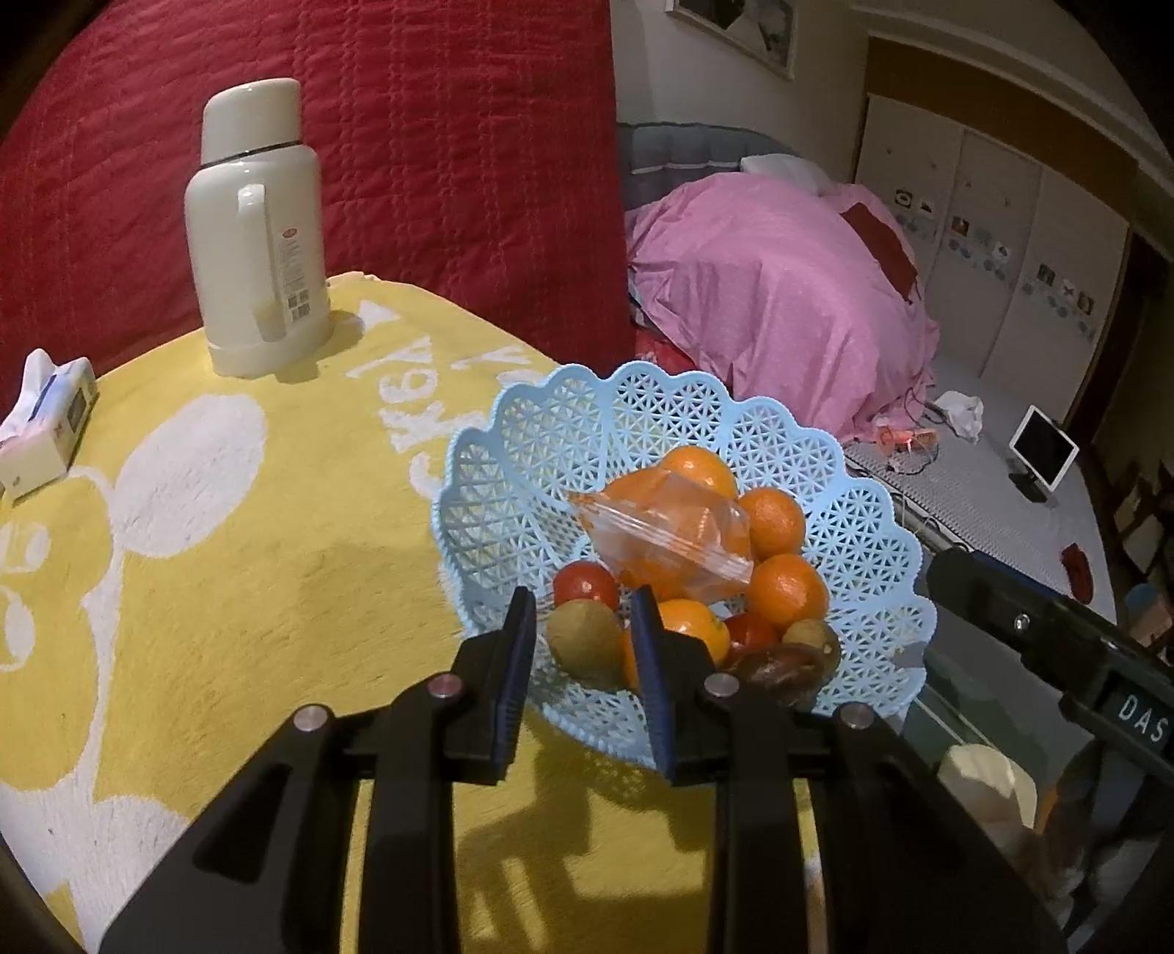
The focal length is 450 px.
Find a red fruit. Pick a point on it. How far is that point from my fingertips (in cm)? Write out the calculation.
Where the fingertips would meet: at (582, 602), depth ~ 13.1 cm
Red fruit: at (584, 585), depth ~ 16.6 cm
Ahead = object depth - fingertip depth = 16.6 - 13.1 = 3.5 cm
Right of the fingertips ~ 0.1 cm
Down from the fingertips ~ 0.3 cm
Straight-line distance = sqrt(ahead**2 + right**2 + down**2) = sqrt(3.5**2 + 0.1**2 + 0.3**2) = 3.5 cm
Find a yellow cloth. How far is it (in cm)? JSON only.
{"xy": [220, 588], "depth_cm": 16.2}
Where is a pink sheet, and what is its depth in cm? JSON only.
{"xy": [777, 293], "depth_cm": 88.7}
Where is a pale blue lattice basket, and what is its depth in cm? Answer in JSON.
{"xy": [513, 456], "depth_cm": 19.9}
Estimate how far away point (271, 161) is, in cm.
20.0
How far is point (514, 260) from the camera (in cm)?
90.8
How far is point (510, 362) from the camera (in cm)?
34.1
